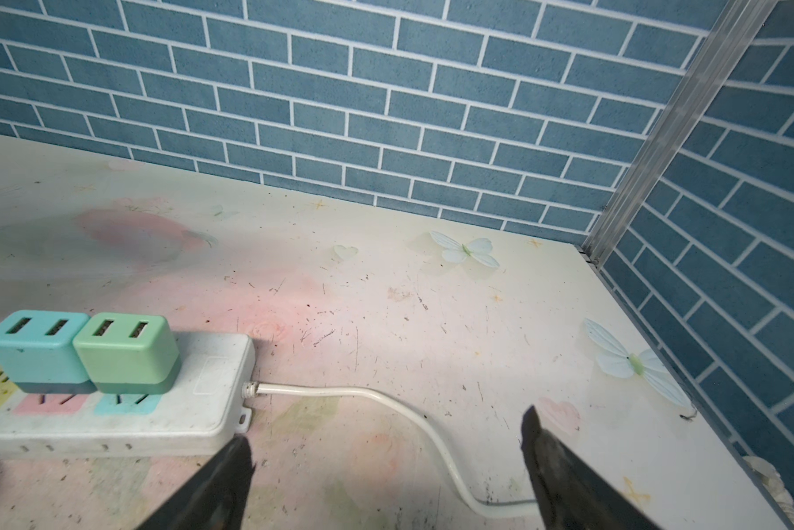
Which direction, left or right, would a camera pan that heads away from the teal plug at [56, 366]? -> Right.
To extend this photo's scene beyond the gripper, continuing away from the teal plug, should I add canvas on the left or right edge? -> Right.
